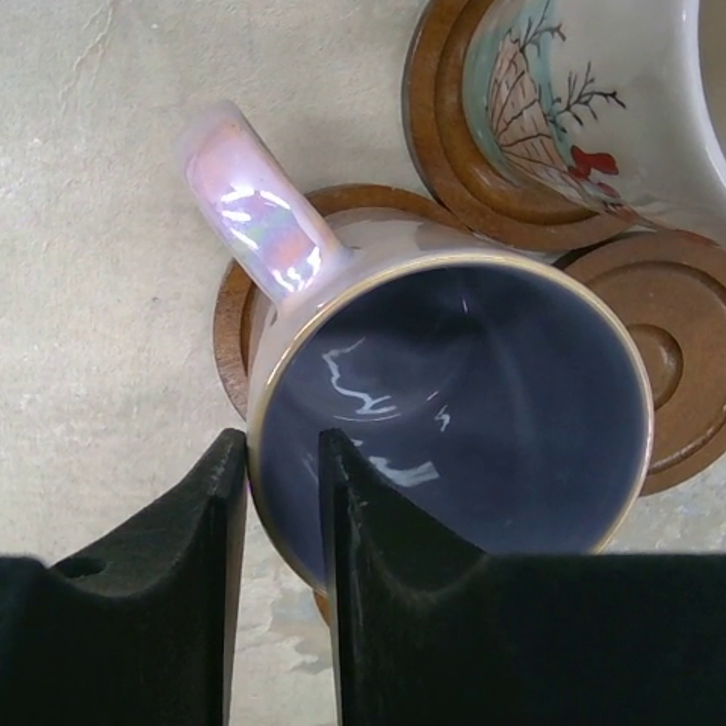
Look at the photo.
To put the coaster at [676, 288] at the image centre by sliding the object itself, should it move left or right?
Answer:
left
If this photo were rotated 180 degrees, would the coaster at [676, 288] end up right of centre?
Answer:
no
